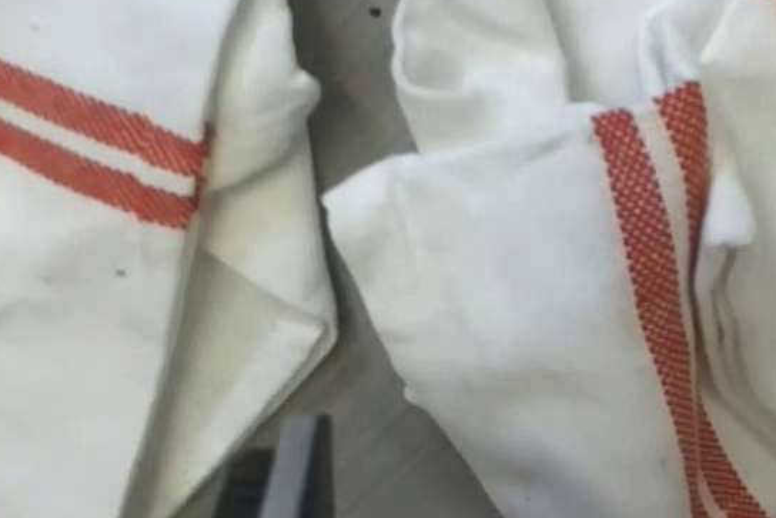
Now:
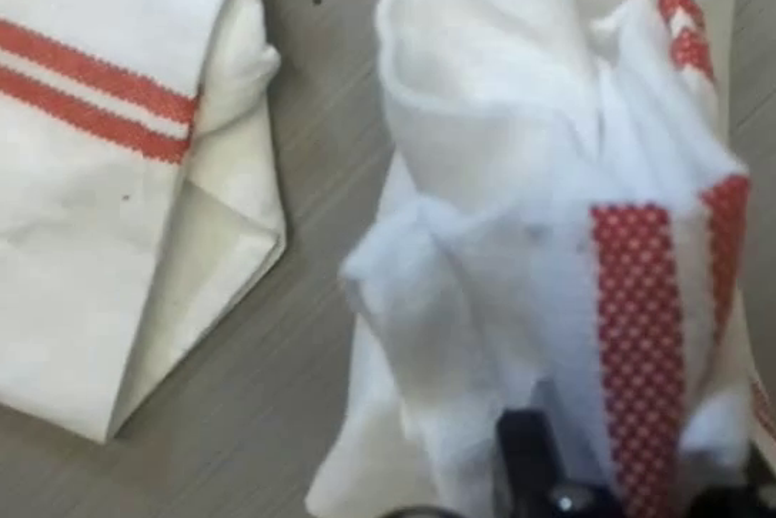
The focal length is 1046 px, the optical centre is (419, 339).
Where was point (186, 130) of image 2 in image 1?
[192, 185]
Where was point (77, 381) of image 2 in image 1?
[69, 504]
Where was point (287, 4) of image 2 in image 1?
[336, 17]
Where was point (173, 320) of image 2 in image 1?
[194, 428]
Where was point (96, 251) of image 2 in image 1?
[87, 342]
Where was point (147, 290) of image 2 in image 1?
[152, 392]
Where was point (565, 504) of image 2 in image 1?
on the gripper
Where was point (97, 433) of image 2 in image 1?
out of view
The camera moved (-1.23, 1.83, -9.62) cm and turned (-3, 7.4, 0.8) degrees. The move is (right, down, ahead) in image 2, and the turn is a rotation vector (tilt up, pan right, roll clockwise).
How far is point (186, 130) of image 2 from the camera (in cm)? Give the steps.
Match in image 1: (192, 185)
Lens distortion: small
With the camera's turn undone = (192, 185) rotated by (3, -7.4, -0.8) degrees = (40, 126)
Disparity in x = 40 - 186 = -146 px
Pixels from centre = 40 - 419 = -379 px
Depth = (focal length × move right - pixels from centre × move ahead) / disparity = (1046 × (-1.23) - (-379) × (-9.62)) / (-146) = (-1286.58 - 3645.98) / (-146) = -4932.56 / (-146) = 33.8 cm
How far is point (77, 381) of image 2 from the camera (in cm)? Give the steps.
Match in image 1: (69, 504)
Lens distortion: small
With the camera's turn undone = (69, 504) rotated by (3, -7.4, -0.8) degrees = (-84, 462)
Disparity in x = -84 - 77 = -161 px
Pixels from centre = -84 - 419 = -503 px
Depth = (focal length × move right - pixels from centre × move ahead) / disparity = (1046 × (-1.23) - (-503) × (-9.62)) / (-161) = (-1286.58 - 4838.86) / (-161) = -6125.44 / (-161) = 38.0 cm
